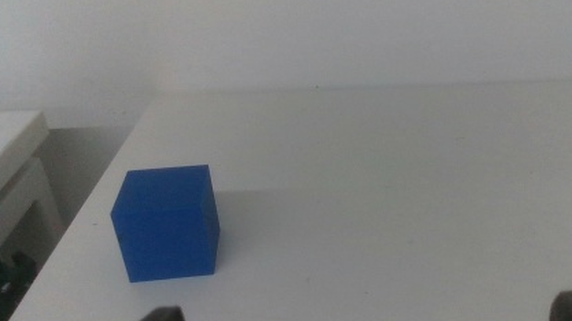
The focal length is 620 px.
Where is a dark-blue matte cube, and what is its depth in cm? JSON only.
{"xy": [165, 213], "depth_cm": 36.1}
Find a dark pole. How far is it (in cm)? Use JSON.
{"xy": [0, 281], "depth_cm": 48.2}
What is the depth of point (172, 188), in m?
0.38
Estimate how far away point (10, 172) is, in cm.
54.9
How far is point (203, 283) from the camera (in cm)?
38.4
